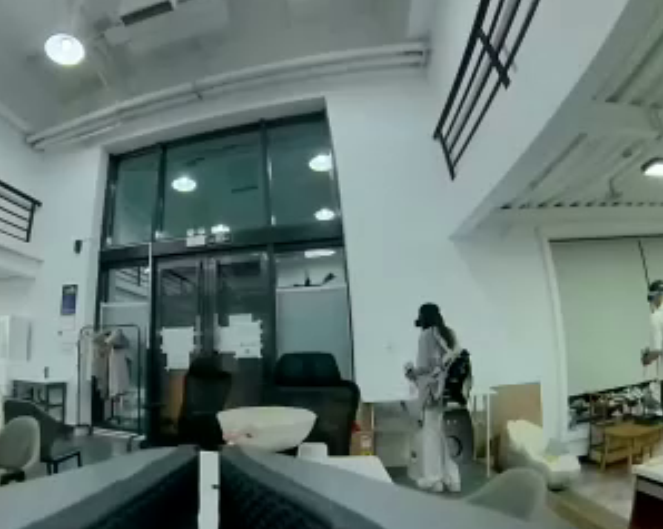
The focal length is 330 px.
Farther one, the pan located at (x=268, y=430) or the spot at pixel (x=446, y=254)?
The spot at pixel (x=446, y=254)
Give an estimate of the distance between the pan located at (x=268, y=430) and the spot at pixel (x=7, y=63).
5.82 m
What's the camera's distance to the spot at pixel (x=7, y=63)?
2.90 m
